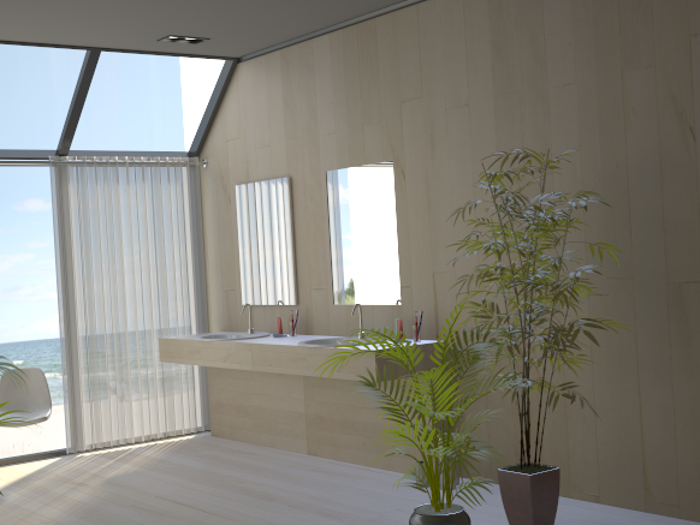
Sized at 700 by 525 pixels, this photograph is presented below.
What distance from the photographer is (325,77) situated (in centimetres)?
686

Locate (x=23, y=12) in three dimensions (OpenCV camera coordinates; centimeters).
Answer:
(-182, -140, 584)

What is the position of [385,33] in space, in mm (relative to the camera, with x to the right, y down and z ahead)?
(208, -1371, 6394)

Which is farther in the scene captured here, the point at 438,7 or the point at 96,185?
the point at 96,185

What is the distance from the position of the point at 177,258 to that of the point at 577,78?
11.8 feet

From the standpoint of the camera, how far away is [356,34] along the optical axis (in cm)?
660

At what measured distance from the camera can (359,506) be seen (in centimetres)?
549

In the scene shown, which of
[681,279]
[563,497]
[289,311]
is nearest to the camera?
[681,279]

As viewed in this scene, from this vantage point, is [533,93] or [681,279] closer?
[681,279]

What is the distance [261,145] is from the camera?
745 centimetres

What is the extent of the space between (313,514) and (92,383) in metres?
2.69

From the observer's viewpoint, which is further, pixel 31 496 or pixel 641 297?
pixel 31 496

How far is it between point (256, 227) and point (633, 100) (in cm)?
317

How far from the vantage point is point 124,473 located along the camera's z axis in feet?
21.7

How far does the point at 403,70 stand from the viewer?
6287mm

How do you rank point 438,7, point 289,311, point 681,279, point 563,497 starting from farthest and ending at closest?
point 289,311, point 438,7, point 563,497, point 681,279

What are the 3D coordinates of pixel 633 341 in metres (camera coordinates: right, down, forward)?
(1.34, 0.38, 5.15)

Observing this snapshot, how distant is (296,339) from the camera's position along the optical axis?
6832 mm

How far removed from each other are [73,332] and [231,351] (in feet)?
4.06

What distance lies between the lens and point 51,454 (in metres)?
7.29

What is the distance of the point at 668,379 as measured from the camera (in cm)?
501

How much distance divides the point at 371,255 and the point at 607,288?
1.76 meters

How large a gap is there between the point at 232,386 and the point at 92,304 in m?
1.17
